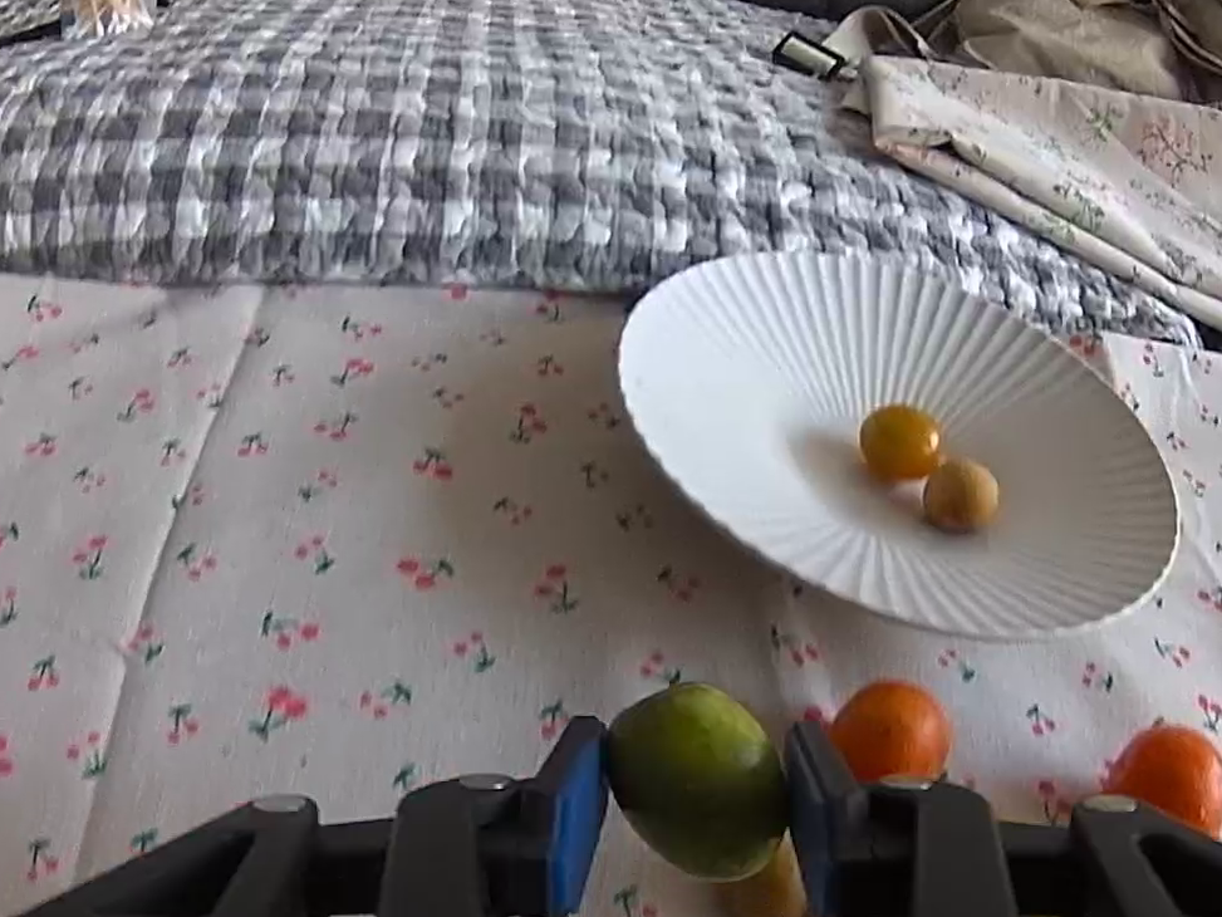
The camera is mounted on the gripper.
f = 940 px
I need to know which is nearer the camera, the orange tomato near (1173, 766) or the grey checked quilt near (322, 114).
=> orange tomato
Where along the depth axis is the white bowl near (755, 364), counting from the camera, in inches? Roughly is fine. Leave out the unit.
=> 14
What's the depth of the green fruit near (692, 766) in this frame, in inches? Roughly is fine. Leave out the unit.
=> 5
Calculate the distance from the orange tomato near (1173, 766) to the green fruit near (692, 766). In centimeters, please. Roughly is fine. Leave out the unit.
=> 17
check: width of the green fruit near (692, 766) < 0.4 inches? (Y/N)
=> N
